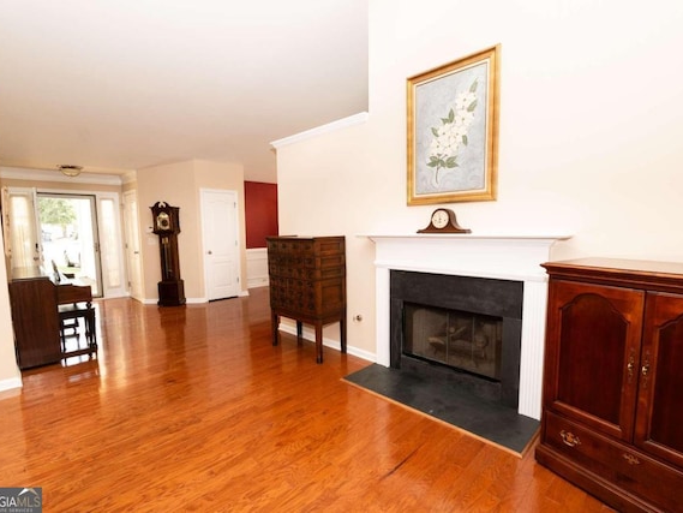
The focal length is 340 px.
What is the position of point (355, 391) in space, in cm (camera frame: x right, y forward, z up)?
(12, 277, -110)

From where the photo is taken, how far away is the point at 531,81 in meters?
2.14

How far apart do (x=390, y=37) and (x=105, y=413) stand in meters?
3.69

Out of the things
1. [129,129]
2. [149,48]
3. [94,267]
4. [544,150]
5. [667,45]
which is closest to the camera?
[667,45]

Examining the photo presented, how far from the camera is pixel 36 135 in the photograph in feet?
15.0

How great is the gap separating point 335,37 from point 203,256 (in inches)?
185

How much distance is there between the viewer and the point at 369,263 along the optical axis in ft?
11.1

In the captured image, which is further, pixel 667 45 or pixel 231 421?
pixel 231 421

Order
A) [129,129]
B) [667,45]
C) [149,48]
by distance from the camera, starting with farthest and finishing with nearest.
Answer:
[129,129]
[149,48]
[667,45]

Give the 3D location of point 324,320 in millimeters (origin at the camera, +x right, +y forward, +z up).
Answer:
(-167, 3423, -643)

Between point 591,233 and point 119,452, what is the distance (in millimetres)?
3130

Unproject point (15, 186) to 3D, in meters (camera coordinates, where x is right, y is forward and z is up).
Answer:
(-5.92, 6.29, 1.26)

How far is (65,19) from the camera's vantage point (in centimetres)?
243

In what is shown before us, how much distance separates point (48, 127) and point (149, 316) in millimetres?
2895

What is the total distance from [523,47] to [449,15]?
0.66 meters

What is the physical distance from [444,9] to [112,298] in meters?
7.71

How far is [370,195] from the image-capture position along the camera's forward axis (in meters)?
3.25

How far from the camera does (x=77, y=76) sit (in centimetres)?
316

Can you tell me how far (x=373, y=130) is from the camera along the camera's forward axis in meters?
3.12

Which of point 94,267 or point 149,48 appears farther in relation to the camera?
point 94,267

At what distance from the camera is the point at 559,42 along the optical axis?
2010 millimetres

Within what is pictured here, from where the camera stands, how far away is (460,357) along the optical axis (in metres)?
2.72

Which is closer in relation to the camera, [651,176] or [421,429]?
[651,176]
